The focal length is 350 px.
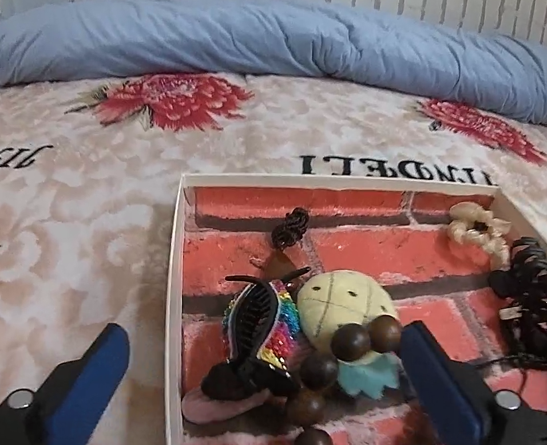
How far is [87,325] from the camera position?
0.195 meters

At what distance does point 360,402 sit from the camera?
173 millimetres

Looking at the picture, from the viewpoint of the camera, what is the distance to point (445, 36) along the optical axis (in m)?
0.704

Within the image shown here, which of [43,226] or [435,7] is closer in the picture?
[43,226]

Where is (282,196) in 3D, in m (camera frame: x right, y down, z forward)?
(0.007, -0.022, 0.297)

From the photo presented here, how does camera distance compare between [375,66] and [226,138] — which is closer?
[226,138]

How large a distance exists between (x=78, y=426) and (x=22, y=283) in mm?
199

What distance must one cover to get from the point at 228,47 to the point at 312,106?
22.7 cm

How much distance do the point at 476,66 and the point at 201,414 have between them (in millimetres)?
842

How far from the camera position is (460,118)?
1.999ft

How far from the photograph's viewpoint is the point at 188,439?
0.482 ft

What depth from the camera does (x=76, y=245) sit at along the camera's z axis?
0.248 metres

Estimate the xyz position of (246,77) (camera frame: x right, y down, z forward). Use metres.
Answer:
(-0.050, -0.282, 0.649)

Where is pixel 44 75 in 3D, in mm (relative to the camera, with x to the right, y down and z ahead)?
(-482, -315, 589)

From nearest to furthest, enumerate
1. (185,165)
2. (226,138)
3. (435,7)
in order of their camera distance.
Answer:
(185,165), (226,138), (435,7)

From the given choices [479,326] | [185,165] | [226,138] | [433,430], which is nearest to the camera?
[433,430]

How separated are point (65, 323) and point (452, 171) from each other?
1.473ft

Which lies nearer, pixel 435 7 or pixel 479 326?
pixel 479 326

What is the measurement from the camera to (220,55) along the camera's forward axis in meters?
0.619

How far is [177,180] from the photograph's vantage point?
13.00 inches

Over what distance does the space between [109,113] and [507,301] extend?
0.540 meters

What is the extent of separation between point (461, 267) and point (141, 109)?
45.2 cm

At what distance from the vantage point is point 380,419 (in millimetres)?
166
